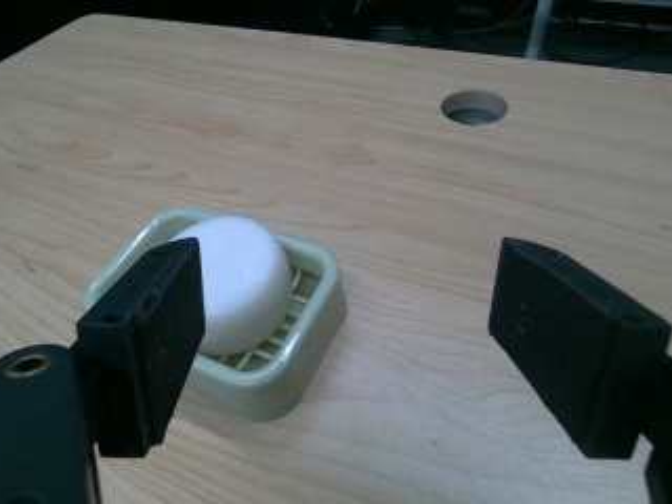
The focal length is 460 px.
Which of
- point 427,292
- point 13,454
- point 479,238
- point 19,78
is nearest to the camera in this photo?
point 13,454

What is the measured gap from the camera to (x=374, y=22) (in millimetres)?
1882

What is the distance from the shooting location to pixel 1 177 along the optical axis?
14.46 inches

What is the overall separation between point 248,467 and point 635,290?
209mm

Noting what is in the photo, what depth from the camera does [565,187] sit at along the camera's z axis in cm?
29.4

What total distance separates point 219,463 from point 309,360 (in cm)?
6.0

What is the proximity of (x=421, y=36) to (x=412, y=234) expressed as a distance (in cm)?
177.3

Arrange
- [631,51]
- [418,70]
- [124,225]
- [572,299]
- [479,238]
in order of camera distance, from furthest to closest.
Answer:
[631,51], [418,70], [124,225], [479,238], [572,299]

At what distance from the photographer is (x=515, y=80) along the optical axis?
15.02 inches

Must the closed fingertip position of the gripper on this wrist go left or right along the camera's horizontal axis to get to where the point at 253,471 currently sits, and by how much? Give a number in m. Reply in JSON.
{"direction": "left", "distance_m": 0.039}

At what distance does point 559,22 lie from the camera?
188.0 centimetres

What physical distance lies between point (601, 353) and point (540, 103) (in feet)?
1.09

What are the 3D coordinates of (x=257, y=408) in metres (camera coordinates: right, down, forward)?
(-0.035, 0.070, 0.201)

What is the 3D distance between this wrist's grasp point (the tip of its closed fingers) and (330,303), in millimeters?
109

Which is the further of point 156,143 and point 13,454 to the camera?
point 156,143

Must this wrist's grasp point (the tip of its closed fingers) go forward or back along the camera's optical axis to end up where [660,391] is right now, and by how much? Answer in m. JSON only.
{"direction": "back", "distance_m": 0.045}

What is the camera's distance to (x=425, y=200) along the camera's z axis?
0.975 feet

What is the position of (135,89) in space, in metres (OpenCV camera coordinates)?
(-0.200, -0.163, 0.443)

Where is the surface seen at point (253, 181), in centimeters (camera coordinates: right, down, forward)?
(-6.0, -5.1, 32.8)

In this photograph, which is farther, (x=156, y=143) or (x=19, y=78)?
(x=19, y=78)

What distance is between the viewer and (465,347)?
227mm

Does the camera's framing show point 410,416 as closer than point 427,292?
Yes

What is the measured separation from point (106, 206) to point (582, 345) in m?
0.33

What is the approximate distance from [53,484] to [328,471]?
0.17 meters

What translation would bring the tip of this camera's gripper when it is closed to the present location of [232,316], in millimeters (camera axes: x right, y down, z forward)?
(-47, 21, 82)

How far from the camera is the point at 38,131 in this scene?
0.41 m

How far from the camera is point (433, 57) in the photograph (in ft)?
1.38
